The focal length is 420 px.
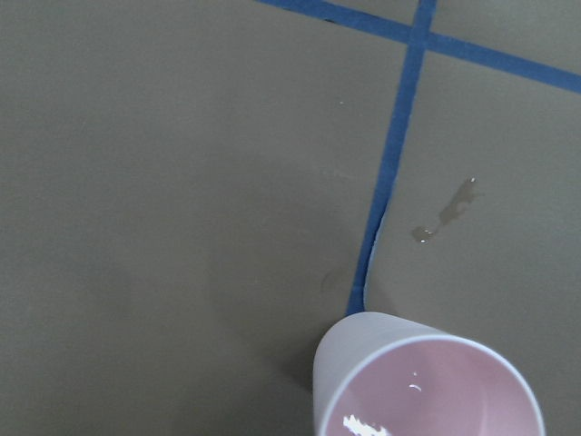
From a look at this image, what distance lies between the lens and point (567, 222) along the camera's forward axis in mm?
228

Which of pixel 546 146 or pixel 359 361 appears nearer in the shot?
pixel 359 361

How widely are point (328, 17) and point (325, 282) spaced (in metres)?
0.137

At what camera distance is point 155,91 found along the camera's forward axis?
211 mm

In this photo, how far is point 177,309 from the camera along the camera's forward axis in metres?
0.212

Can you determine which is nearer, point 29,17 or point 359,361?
point 359,361

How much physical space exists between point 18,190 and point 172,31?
109mm

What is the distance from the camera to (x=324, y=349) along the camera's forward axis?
0.665 ft

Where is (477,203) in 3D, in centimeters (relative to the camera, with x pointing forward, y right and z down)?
(22.4, 9.9, -0.9)

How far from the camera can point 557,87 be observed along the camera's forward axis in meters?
0.228

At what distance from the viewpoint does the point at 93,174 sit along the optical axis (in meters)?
0.209

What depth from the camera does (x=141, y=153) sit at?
211mm

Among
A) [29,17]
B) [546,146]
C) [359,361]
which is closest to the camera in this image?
[359,361]

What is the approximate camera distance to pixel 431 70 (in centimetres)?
22.2

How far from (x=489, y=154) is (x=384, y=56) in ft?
0.250

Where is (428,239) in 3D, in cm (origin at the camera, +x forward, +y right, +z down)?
(22.2, 7.3, 1.0)

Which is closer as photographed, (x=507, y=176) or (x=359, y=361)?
(x=359, y=361)

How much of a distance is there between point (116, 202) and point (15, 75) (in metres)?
0.079

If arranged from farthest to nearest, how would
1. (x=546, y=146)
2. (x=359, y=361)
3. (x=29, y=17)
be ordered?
(x=546, y=146) > (x=29, y=17) > (x=359, y=361)

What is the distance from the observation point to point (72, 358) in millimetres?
208

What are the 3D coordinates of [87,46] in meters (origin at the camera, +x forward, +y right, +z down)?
(0.209, -0.101, -0.086)

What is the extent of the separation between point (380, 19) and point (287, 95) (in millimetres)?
64

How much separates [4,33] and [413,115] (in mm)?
209
